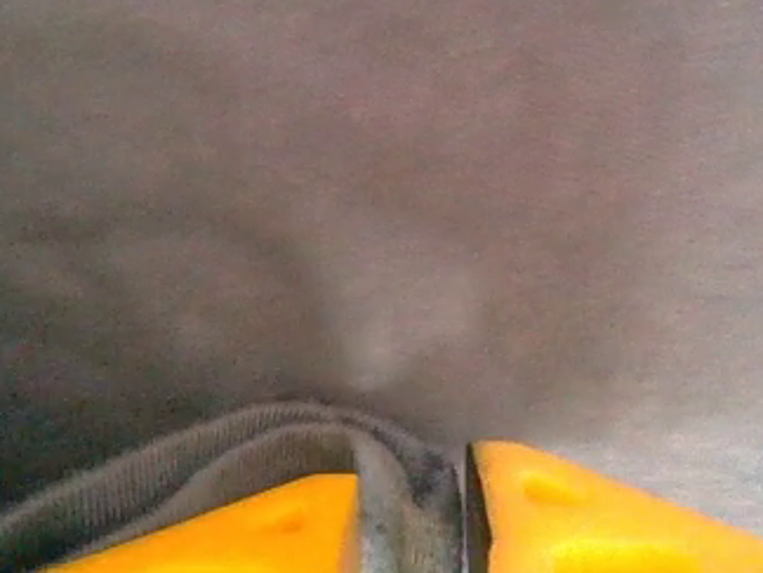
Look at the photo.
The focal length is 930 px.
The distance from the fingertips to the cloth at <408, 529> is 0.3 centimeters.
